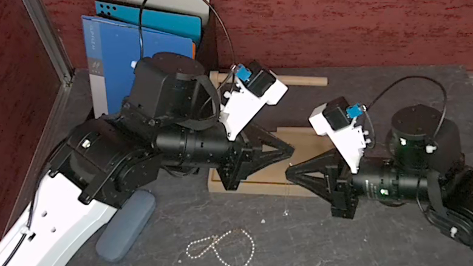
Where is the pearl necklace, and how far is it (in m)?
(235, 249), 0.912 m
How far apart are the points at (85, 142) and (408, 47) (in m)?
0.994
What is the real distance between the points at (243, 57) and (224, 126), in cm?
73.8
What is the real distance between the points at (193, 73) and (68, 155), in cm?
14.7
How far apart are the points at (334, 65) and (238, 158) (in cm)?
81.7
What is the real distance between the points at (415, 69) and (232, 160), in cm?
89.8
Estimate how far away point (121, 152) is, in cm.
42.2
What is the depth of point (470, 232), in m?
0.469
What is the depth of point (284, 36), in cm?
117.7
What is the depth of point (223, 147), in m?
0.517
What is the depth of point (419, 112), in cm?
51.6
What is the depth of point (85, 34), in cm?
90.9
